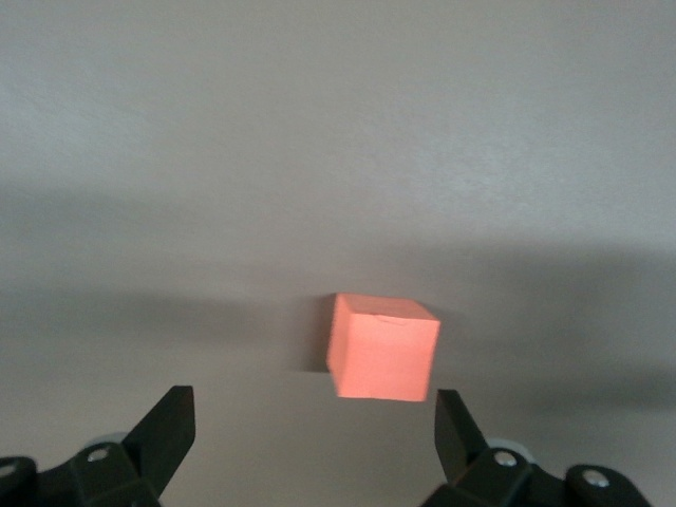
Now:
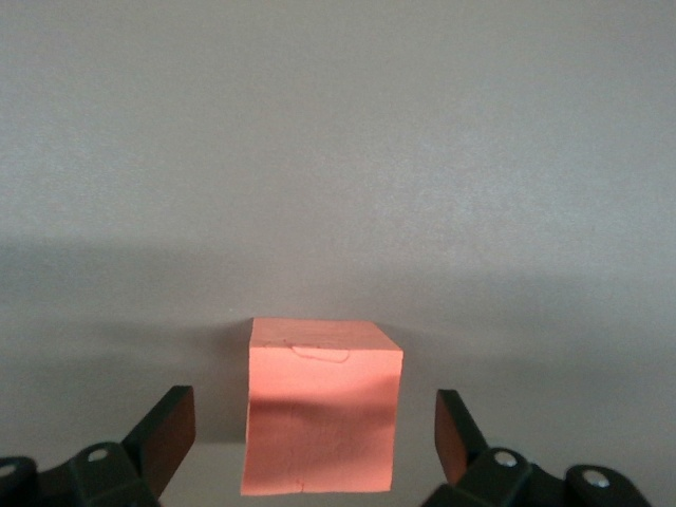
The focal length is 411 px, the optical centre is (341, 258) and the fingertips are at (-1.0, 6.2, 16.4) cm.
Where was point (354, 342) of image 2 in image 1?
[408, 314]
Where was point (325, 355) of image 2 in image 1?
[393, 320]
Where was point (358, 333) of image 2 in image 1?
[408, 308]
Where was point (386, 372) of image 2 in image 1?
[429, 334]
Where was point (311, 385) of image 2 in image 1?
[385, 338]
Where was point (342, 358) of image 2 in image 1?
[404, 323]
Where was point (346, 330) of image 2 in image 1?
[401, 305]
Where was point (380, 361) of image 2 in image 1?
[426, 327]
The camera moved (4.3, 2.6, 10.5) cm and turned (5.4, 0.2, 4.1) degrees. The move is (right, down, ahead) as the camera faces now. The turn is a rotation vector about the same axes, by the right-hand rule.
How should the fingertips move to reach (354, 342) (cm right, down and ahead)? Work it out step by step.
Same point in image 1: (408, 314)
Lens distortion: small
Corrected for the turn = (408, 314) rotated by (-5.4, -0.2, -4.1) degrees = (413, 349)
Parallax in x = 413 - 354 = 59 px
Pixels from centre = 413 - 341 = 72 px
Depth = (focal length * move right - pixels from centre * move ahead) / parallax = (411 * 4.3 - 72 * 10.5) / 59 = (1767.3 - 756) / 59 = 1011.3 / 59 = 17.1 cm
Right of the camera = (x - centre x) * depth / focal length = (354 - 341) * 17.1 / 411 = 0.5 cm
Down from the camera = (y - centre y) * depth / focal length = (342 - 258) * 17.1 / 411 = 3.5 cm
Offset = (right, down, depth) - fingertips = (0.5, 3.5, 17.1) - (-1.0, 6.2, 16.4) = (1.5, -2.7, 0.7) cm
Between the fingers? no
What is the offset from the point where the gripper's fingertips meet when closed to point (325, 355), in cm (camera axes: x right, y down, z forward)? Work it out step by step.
Same point in image 1: (393, 320)
Lens distortion: small
Corrected for the turn = (393, 320) rotated by (-5.4, -0.2, -4.1) degrees = (398, 356)
Parallax in x = 398 - 325 = 73 px
Pixels from centre = 398 - 341 = 57 px
Depth = (focal length * move right - pixels from centre * move ahead) / parallax = (411 * 4.3 - 57 * 10.5) / 73 = (1767.3 - 598.5) / 73 = 1168.8 / 73 = 16.0 cm
Right of the camera = (x - centre x) * depth / focal length = (325 - 341) * 16.0 / 411 = -0.6 cm
Down from the camera = (y - centre y) * depth / focal length = (355 - 258) * 16.0 / 411 = 3.8 cm
Offset = (right, down, depth) - fingertips = (-0.6, 3.8, 16.0) - (-1.0, 6.2, 16.4) = (0.4, -2.4, -0.4) cm
Between the fingers? no
